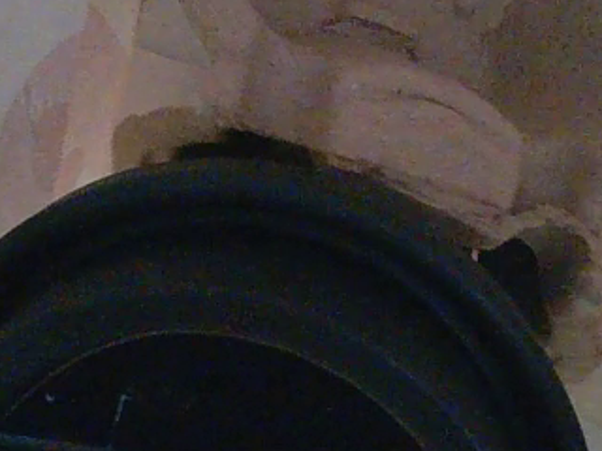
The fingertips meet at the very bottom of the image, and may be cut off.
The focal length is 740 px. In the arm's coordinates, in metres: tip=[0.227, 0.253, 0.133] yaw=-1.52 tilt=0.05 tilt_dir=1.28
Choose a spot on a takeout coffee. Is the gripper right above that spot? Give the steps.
Takeout coffee: at (221, 412)
Spot straight below the gripper: (322, 435)
Error right in the picture ≈ -0.011 m
Error up in the picture ≈ 0.011 m
Picture right, in the arm's axes = (cos(yaw), sin(yaw)) = (cos(-1.52), sin(-1.52)) = (0.051, -0.999)
Picture up, in the arm's axes = (-sin(yaw), cos(yaw)) = (0.999, 0.051)
Move = error right × picture right + error up × picture up = -0.011 × (0.051, -0.999) + 0.011 × (0.999, 0.051) = (0.010, 0.012) m
Goal = tip + move = (0.227, 0.253) + (0.010, 0.012) = (0.237, 0.265) m
Length of the move = √(0.010² + 0.012²) = 0.016 m
Lined up (within 0.02 m)? 0.016 < 0.02, so yes
